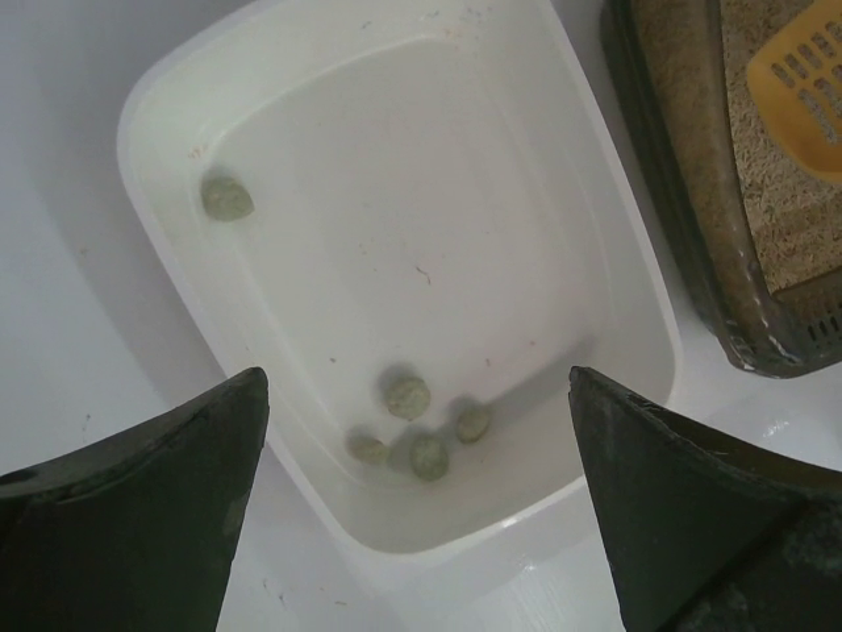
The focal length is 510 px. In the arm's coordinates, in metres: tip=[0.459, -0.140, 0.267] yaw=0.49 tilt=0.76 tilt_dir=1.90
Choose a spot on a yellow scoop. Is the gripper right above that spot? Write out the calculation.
Yellow scoop: pixel (796, 71)
Going straight down, the gripper lands at: (375, 301)
Gap right in the image ≈ 0.319 m
Gap up in the image ≈ 0.170 m
Image right, in the arm's axes = (cos(yaw), sin(yaw)) = (cos(0.49), sin(0.49)) = (0.882, 0.471)
Image up, in the arm's axes = (-sin(yaw), cos(yaw)) = (-0.471, 0.882)
Move = gap right × image right + gap up × image up = 0.319 × (0.882, 0.471) + 0.170 × (-0.471, 0.882) = (0.201, 0.300) m
New position = tip + move = (0.459, -0.140) + (0.201, 0.300) = (0.660, 0.160) m
Length of the move = √(0.201² + 0.300²) = 0.361 m
Lined up (within 0.02 m)? 0.361 ≥ 0.02, so no
